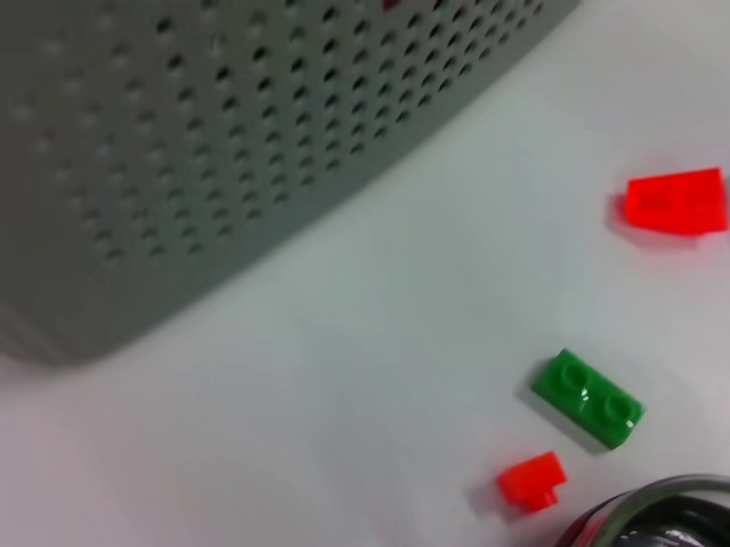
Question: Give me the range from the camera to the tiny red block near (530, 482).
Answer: 216 millimetres.

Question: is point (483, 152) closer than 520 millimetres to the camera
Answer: Yes.

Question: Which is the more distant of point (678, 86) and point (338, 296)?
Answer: Point (678, 86).

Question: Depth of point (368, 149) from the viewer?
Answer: 240 millimetres.

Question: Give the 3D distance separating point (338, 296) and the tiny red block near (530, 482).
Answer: 90 millimetres.

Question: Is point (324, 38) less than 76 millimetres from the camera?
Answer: No.

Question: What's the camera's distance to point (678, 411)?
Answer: 235 millimetres.

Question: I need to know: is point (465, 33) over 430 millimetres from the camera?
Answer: No.

